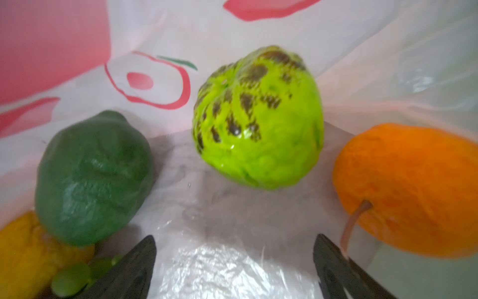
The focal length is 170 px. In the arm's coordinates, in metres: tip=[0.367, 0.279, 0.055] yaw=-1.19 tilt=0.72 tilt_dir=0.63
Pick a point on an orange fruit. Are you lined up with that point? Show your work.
Orange fruit: at (409, 168)
Going straight down, the gripper lands at: (243, 229)
Offset right in the image ≈ 0.079 m
Offset up in the image ≈ 0.035 m
Image right, in the arm's axes = (cos(yaw), sin(yaw)) = (cos(-1.19), sin(-1.19)) = (0.372, -0.928)
Image up, in the arm's axes = (-sin(yaw), cos(yaw)) = (0.928, 0.372)
Move = offset right · image right + offset up · image up = 0.079 · (0.372, -0.928) + 0.035 · (0.928, 0.372) = (0.062, -0.060) m
Target = tip + move = (0.367, 0.279) + (0.062, -0.060) = (0.429, 0.219) m
Distance to move = √(0.062² + (-0.060)²) = 0.086 m
Lined up (within 0.02 m)? 0.086 ≥ 0.02, so no
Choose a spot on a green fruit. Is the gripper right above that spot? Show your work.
Green fruit: at (95, 180)
Going straight down, the gripper lands at: (243, 229)
Offset right in the image ≈ -0.080 m
Offset up in the image ≈ 0.033 m
Image right, in the arm's axes = (cos(yaw), sin(yaw)) = (cos(-1.19), sin(-1.19)) = (0.372, -0.928)
Image up, in the arm's axes = (-sin(yaw), cos(yaw)) = (0.928, 0.372)
Move = offset right · image right + offset up · image up = -0.080 · (0.372, -0.928) + 0.033 · (0.928, 0.372) = (0.001, 0.087) m
Target = tip + move = (0.367, 0.279) + (0.001, 0.087) = (0.368, 0.366) m
Distance to move = √(0.001² + 0.087²) = 0.087 m
Lined up (within 0.02 m)? 0.087 ≥ 0.02, so no
